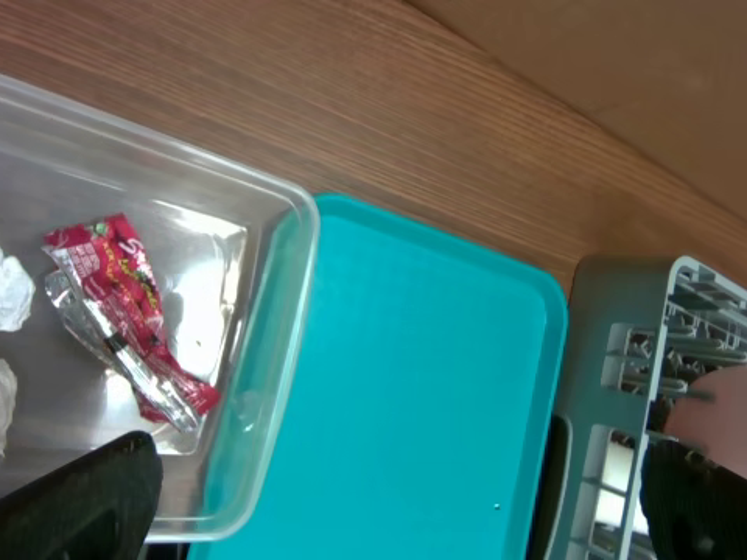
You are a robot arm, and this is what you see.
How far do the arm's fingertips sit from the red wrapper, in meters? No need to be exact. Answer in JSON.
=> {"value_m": 0.26}
